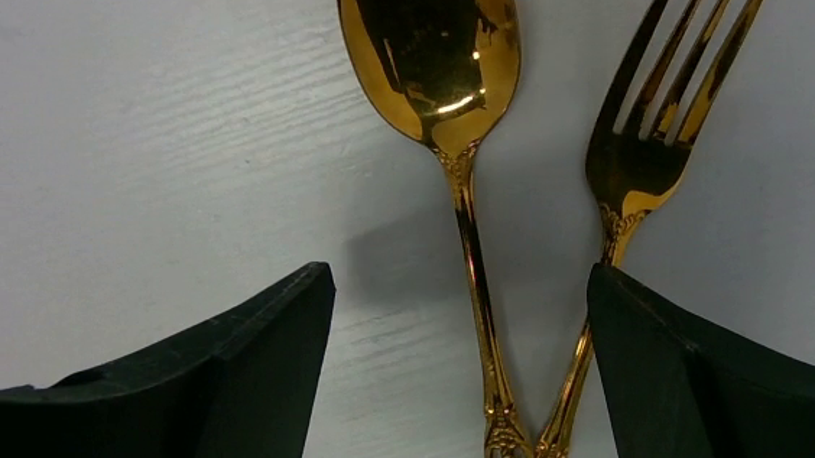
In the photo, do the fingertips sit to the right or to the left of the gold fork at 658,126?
Left
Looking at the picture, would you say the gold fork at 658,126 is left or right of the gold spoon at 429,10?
Right
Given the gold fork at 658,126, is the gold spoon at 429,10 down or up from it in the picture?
Up
